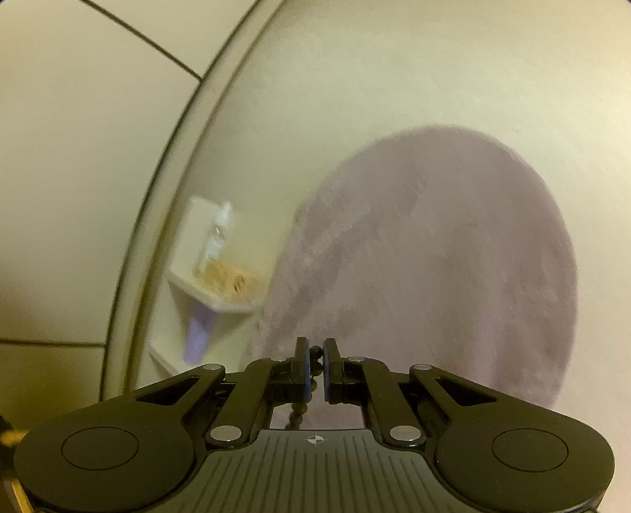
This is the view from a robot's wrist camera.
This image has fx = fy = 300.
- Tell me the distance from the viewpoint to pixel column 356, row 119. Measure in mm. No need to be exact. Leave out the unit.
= 491
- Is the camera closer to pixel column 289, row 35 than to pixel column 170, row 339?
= no
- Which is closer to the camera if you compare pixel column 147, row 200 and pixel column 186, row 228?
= pixel column 186, row 228
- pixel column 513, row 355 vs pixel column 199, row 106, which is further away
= pixel column 199, row 106
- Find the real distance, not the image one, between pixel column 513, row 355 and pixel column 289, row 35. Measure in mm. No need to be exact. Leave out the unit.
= 784
